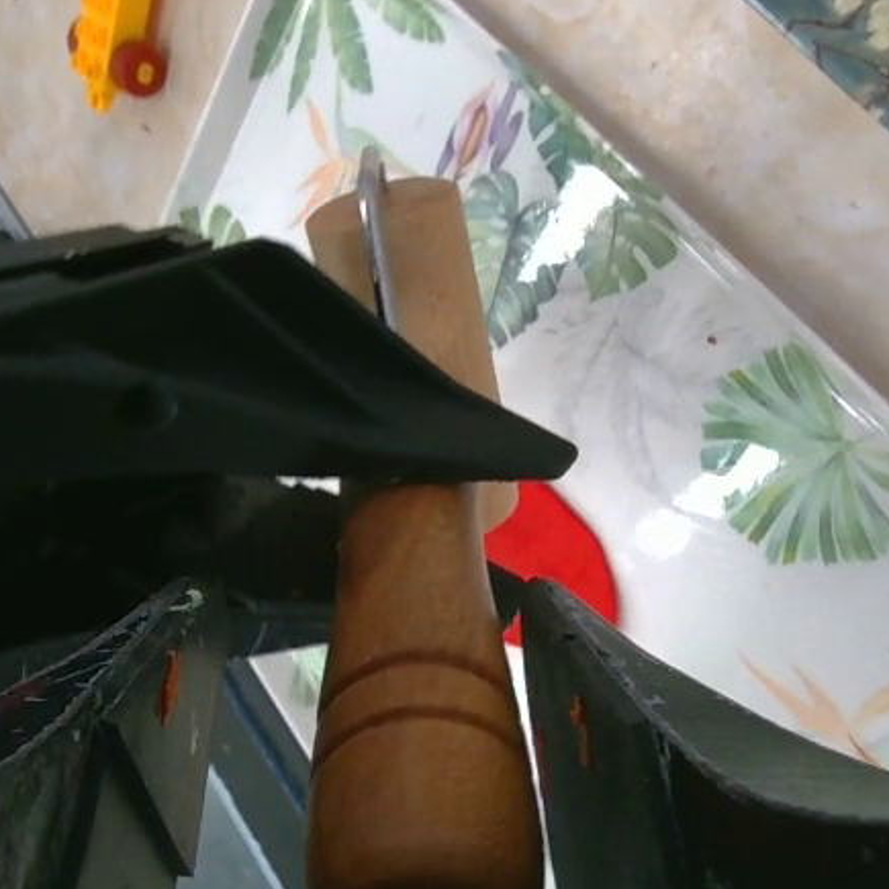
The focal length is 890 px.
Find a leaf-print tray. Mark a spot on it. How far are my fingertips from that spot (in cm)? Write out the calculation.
Where the fingertips would meet: pixel (367, 596), depth: about 14.9 cm
Leaf-print tray: pixel (838, 585), depth: about 27.5 cm
Ahead = object depth - fingertip depth = 27.5 - 14.9 = 12.6 cm
Right of the fingertips: about 14.4 cm
Down from the fingertips: about 1.4 cm
Distance = sqrt(ahead^2 + right^2 + down^2) = sqrt(12.6^2 + 14.4^2 + 1.4^2) = 19.2 cm
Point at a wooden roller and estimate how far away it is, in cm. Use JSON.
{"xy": [424, 820], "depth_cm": 10.3}
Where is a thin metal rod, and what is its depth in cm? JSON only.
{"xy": [368, 182], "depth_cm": 19.0}
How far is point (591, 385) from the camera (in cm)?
32.3
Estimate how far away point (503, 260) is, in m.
0.342
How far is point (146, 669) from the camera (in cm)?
10.1
